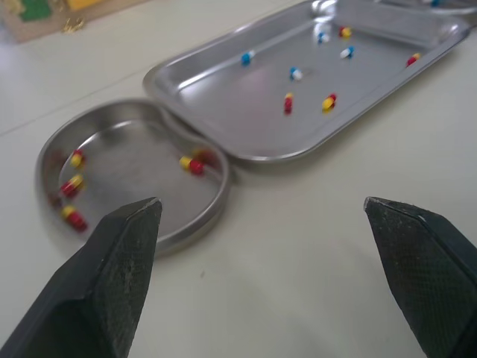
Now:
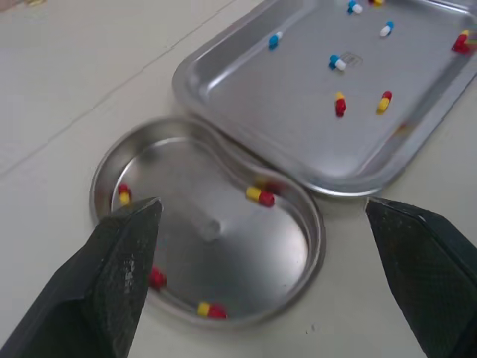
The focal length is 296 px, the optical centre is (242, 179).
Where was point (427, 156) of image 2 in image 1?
[357, 144]
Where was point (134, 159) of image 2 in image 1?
[95, 135]
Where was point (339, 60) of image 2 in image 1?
[296, 71]
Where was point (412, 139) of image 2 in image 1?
[336, 121]
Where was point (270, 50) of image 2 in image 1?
[242, 65]
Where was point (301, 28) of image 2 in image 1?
[273, 51]
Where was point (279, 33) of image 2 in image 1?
[252, 53]
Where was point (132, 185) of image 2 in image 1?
[87, 153]
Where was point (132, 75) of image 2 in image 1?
[124, 82]
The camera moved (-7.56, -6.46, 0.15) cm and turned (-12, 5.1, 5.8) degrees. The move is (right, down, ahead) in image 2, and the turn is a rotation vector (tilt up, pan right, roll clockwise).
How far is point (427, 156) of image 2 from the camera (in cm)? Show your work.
Same point in image 1: (357, 144)
Lens distortion: small
Corrected for the turn = (357, 144) rotated by (12, -5.1, -5.8) degrees = (325, 70)
Parallax in x = 325 - 427 = -102 px
Pixels from centre = 325 - 242 = 83 px
Depth = (focal length * move right - pixels from centre * move ahead) / parallax = (296 * (-7.56) - 83 * 0.15) / (-102) = (-2237.76 - 12.45) / (-102) = -2250.21 / (-102) = 22.1 cm
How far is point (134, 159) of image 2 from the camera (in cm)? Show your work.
Same point in image 1: (95, 135)
Lens distortion: small
Corrected for the turn = (95, 135) rotated by (12, -5.1, -5.8) degrees = (44, 83)
Parallax in x = 44 - 134 = -90 px
Pixels from centre = 44 - 242 = -198 px
Depth = (focal length * move right - pixels from centre * move ahead) / parallax = (296 * (-7.56) - (-198) * 0.15) / (-90) = (-2237.76 - (-29.7)) / (-90) = -2208.06 / (-90) = 24.5 cm
